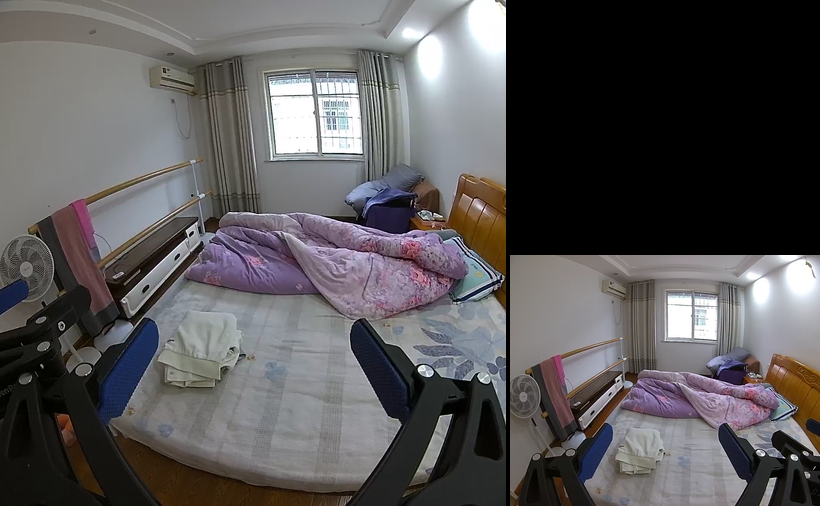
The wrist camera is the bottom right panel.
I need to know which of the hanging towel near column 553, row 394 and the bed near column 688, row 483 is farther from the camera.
The hanging towel
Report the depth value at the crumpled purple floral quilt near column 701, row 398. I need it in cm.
Approximately 128cm
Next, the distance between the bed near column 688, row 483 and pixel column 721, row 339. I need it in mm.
Approximately 3280mm
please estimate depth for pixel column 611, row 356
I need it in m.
Approximately 3.01m
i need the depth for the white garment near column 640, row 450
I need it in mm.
Approximately 748mm
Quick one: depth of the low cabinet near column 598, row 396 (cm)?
Approximately 199cm
